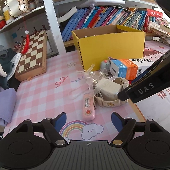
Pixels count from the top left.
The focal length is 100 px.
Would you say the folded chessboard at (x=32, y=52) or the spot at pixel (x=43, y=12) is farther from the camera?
The more distant is the spot at pixel (x=43, y=12).
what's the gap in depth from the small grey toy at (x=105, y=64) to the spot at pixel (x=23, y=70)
That's about 7.4 centimetres.
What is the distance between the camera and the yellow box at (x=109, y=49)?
Its depth is about 27.9 centimetres.
